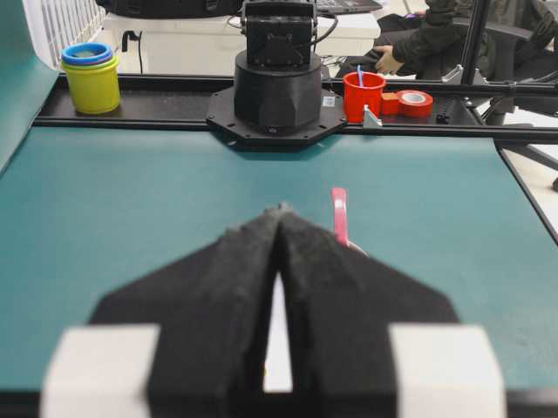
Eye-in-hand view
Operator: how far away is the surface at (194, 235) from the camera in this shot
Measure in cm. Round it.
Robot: 61 centimetres
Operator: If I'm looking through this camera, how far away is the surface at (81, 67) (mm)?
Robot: 808 millimetres
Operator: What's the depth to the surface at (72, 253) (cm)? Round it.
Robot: 58 centimetres
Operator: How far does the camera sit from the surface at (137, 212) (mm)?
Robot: 647 millimetres
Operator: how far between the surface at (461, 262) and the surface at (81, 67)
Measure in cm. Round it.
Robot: 59 centimetres
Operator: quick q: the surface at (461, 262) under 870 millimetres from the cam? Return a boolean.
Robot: True
